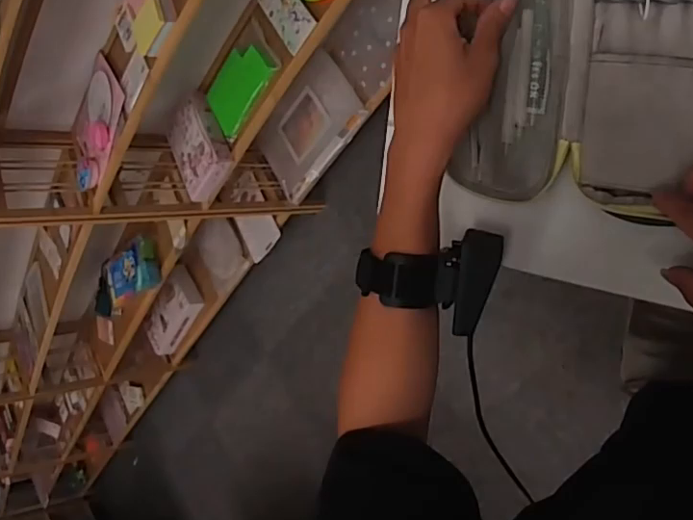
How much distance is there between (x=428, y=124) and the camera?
1.162ft

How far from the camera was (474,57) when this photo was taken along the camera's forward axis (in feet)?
1.16

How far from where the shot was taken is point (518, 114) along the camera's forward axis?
0.38 meters

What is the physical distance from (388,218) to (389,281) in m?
0.04

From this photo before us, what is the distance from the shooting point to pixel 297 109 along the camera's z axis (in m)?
1.47

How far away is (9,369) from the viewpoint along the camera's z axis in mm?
1756

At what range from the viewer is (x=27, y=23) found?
35.36 inches

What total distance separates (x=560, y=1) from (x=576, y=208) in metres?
0.14

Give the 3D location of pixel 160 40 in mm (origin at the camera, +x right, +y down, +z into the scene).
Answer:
(-305, -341, 870)

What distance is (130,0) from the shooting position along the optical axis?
955 mm

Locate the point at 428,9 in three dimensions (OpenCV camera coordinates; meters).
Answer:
(0.052, -0.164, 0.361)

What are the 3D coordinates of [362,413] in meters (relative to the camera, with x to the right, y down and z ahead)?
(0.009, 0.103, 0.386)

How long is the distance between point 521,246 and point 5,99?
1.04 m

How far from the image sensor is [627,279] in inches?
14.66

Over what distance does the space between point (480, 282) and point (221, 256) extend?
136.9 cm

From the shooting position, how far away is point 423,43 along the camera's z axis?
0.35 meters
